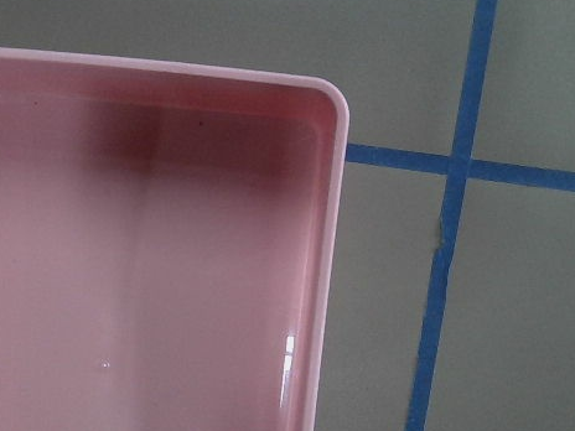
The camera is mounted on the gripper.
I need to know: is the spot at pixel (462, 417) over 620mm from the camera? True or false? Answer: false
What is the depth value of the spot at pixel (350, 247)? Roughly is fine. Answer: 32cm
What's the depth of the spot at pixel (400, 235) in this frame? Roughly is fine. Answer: 32cm
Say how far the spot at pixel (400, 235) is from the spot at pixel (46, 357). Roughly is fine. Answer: 22cm
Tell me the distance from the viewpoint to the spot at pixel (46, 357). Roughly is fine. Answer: 34cm
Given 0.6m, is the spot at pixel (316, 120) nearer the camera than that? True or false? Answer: true
